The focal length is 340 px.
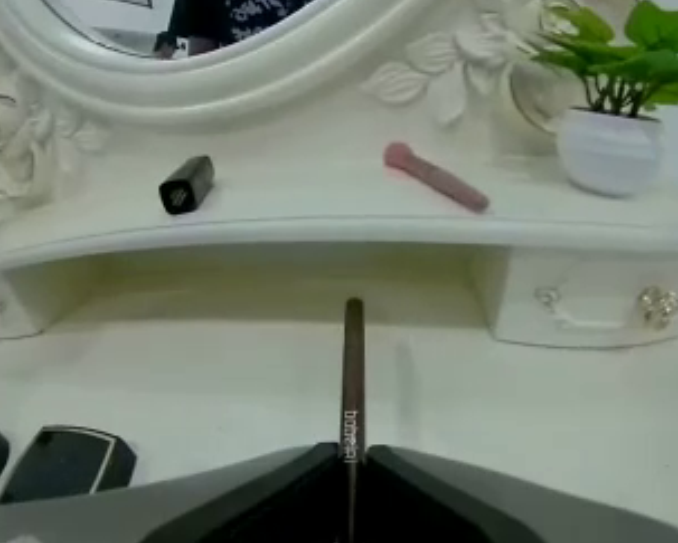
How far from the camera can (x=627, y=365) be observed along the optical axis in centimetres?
16.2

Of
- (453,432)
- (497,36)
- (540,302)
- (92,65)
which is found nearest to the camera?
(453,432)

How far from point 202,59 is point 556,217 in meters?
0.25

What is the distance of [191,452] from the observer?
155 mm

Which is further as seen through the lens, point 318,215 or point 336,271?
point 336,271

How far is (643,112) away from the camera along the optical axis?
0.13 metres

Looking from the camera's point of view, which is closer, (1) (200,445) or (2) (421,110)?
(1) (200,445)

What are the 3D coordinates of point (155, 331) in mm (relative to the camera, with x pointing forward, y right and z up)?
(246, -144, -46)

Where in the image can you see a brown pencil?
(354, 394)

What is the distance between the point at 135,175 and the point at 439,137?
26.7 cm

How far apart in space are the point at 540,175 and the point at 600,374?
0.13 meters

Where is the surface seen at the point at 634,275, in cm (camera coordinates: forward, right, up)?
(14.5, 15.9, -0.1)

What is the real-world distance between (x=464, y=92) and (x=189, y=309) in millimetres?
271

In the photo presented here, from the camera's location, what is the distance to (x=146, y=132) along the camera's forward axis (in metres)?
0.26

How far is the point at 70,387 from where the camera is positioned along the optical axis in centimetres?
19.9

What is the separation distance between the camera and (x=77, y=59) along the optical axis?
0.22m

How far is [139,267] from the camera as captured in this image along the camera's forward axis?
1.080 feet

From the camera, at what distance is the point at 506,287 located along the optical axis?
175mm
